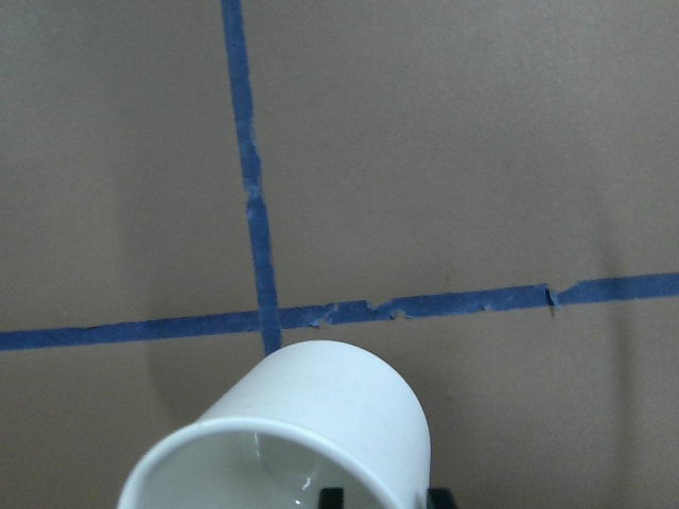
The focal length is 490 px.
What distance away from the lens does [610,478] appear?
0.204 metres

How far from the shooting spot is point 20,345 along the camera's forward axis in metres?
0.249

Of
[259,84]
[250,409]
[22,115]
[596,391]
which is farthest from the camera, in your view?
[22,115]

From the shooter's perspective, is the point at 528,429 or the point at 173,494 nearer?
the point at 173,494

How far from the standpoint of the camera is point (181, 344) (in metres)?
0.235

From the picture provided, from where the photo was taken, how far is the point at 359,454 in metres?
0.149

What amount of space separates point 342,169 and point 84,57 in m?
0.142

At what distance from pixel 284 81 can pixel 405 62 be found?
5.5cm

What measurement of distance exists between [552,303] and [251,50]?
0.175 m

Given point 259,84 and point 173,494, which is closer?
point 173,494

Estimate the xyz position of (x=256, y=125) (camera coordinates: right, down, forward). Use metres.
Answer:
(-0.039, -0.059, 0.228)

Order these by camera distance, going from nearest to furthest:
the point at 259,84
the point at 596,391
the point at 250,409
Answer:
the point at 250,409 → the point at 596,391 → the point at 259,84

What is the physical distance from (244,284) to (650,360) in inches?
6.99

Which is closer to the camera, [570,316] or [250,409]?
[250,409]

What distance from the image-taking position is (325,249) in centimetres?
22.3

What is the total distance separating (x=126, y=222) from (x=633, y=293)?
0.231 meters

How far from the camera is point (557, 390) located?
0.208 m

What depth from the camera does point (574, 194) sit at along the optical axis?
0.675ft

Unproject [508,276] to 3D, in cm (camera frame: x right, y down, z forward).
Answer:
(7.2, 1.0, 21.0)

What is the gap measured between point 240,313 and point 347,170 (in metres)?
0.083

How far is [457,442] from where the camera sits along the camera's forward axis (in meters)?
0.214

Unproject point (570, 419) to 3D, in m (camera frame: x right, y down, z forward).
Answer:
(0.097, 0.070, 0.207)

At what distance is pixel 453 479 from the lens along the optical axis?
215 mm
